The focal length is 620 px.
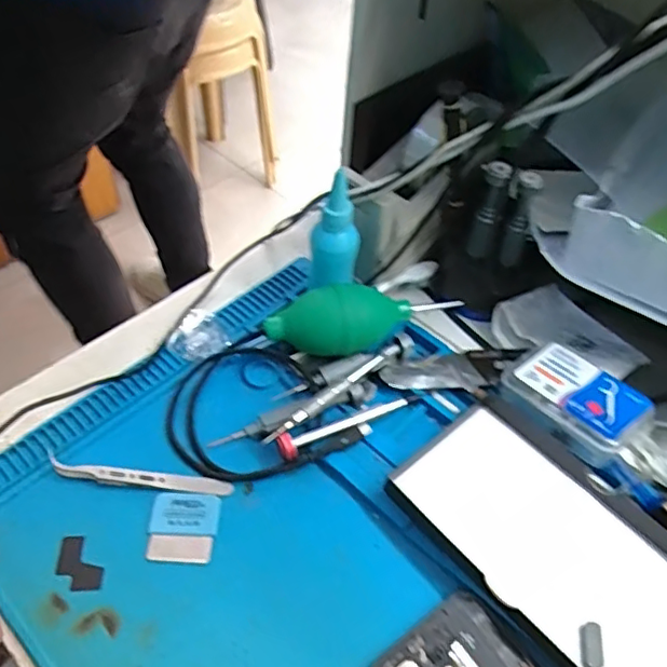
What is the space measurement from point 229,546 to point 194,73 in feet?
4.157

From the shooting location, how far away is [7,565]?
13.89 inches

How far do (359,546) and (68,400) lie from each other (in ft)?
0.700

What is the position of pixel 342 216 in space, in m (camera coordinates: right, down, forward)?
(0.006, -0.080, 0.424)

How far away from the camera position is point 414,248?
19.61 inches

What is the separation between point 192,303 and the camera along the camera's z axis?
19.01 inches

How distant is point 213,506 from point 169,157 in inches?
37.08

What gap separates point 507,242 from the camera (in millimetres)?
437

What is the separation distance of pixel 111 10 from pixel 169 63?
0.152 metres

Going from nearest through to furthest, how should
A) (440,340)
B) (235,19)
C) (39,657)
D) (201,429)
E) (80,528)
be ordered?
1. (39,657)
2. (80,528)
3. (201,429)
4. (440,340)
5. (235,19)

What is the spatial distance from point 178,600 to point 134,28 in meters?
0.697

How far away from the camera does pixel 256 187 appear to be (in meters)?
1.782

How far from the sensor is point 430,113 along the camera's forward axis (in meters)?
0.486

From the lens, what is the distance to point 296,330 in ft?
1.399

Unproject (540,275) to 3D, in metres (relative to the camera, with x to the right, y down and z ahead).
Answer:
(0.158, -0.044, 0.473)

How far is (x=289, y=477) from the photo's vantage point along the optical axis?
0.391 m

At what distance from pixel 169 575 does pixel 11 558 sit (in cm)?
9.2

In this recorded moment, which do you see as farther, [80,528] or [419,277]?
[419,277]

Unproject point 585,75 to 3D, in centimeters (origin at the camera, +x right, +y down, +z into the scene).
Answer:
(13.7, -14.1, 33.7)

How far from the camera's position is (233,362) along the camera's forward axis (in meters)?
0.443

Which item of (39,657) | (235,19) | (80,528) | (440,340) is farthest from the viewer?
(235,19)

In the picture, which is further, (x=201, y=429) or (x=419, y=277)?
(x=419, y=277)

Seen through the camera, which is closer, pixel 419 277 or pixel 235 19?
pixel 419 277
